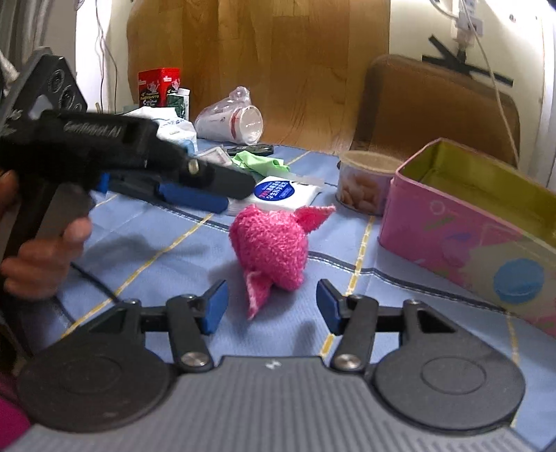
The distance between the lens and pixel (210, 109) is 53.4 centimetres.
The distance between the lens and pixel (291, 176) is 32.0 centimetres.
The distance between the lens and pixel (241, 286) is 17.8 centimetres.
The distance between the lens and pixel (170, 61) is 57.6 centimetres.
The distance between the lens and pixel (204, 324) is 8.0 centimetres.
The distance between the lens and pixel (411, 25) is 34.9 centimetres.
